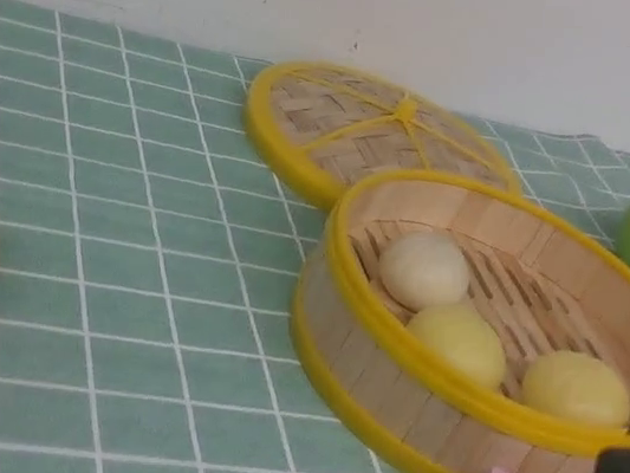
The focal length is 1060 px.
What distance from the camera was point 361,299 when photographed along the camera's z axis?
52.6 centimetres

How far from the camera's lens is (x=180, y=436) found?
48.9 cm

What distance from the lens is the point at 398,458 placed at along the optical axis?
1.725 ft

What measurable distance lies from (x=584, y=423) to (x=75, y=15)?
1.553 feet

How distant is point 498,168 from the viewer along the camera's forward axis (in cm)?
80.4

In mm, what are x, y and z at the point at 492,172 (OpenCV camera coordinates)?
(129, -47, 794)

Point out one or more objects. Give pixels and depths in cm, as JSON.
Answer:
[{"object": "basket", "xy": [433, 412], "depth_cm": 50.8}]

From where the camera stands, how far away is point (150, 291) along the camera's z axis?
1.853ft

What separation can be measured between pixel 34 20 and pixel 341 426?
38.8 cm

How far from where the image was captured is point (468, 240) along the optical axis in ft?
2.27

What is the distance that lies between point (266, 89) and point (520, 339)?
267mm

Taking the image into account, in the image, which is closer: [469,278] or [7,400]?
[7,400]

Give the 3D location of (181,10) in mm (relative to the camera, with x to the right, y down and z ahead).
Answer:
(-101, -171, 805)

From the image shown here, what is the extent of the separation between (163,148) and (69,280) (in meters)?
0.16

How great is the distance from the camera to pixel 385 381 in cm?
51.8

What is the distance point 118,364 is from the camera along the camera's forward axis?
51.0 cm

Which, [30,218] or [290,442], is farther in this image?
[30,218]

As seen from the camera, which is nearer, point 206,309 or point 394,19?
point 206,309
